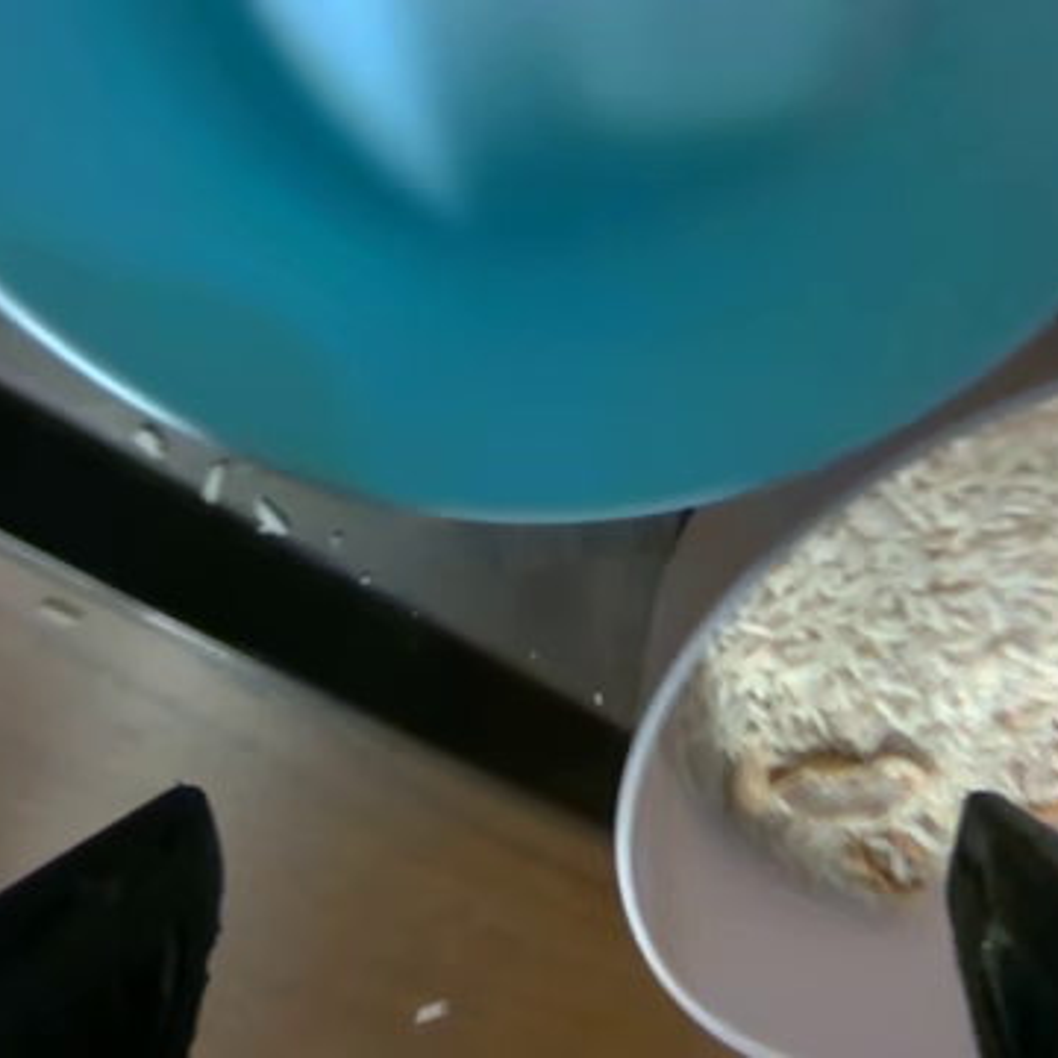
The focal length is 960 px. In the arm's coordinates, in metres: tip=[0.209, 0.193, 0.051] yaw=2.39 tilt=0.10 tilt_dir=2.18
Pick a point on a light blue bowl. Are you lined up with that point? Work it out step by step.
Light blue bowl: at (127, 148)
Where the gripper would land: (535, 583)
Error right in the image ≈ -0.042 m
Error up in the image ≈ 0.064 m
Image right, in the arm's axes = (cos(yaw), sin(yaw)) = (cos(2.39), sin(2.39)) = (-0.731, 0.683)
Image up, in the arm's axes = (-sin(yaw), cos(yaw)) = (-0.683, -0.731)
Move = error right × image right + error up × image up = -0.042 × (-0.731, 0.683) + 0.064 × (-0.683, -0.731) = (-0.013, -0.075) m
Target = tip + move = (0.209, 0.193) + (-0.013, -0.075) = (0.196, 0.118) m
Length of the move = √((-0.013)² + (-0.075)²) = 0.076 m
Lined up (within 0.02 m)? 0.076 ≥ 0.02, so no
